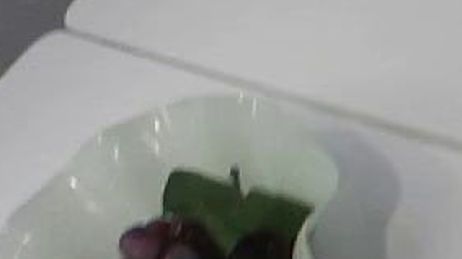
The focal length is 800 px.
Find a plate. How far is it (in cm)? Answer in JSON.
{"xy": [108, 189], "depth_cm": 47.1}
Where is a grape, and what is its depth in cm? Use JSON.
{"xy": [141, 246], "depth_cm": 33.8}
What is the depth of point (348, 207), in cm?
41.8
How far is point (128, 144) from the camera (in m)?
0.464
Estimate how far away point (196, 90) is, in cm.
55.6
